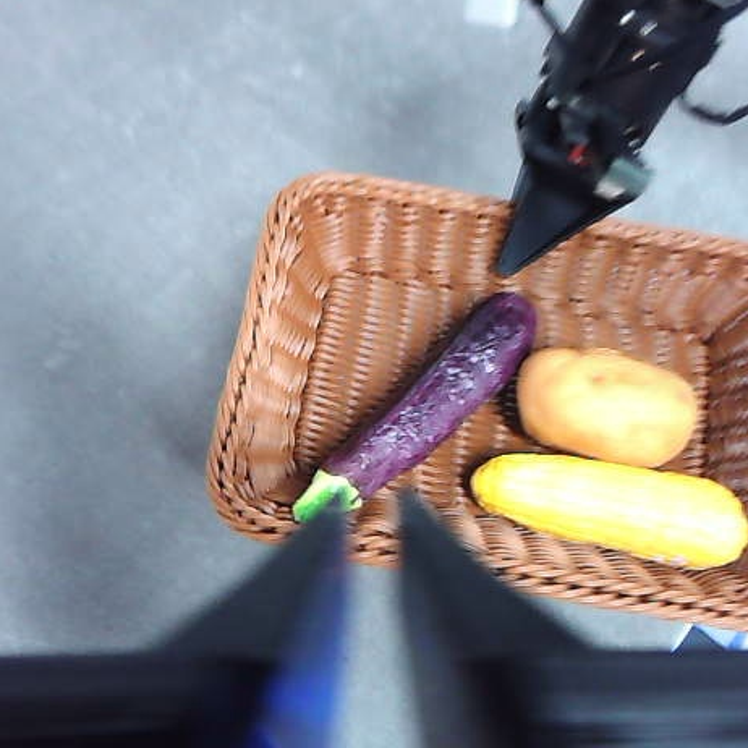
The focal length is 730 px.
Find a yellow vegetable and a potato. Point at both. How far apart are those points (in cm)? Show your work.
Yellow vegetable: pixel (653, 514), depth ~ 36.7 cm
Potato: pixel (603, 403), depth ~ 38.9 cm
Offset across the image ~ 5.6 cm
Depth offset = 38.9 - 36.7 = 2.2 cm
Distance = sqrt(offset across the image**2 + depth offset**2) = sqrt(5.6**2 + 2.2**2) = 6.0 cm
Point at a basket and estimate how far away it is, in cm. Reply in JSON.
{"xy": [371, 266], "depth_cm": 50.8}
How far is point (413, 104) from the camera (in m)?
0.629
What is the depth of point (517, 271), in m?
0.438
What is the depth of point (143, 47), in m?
0.661
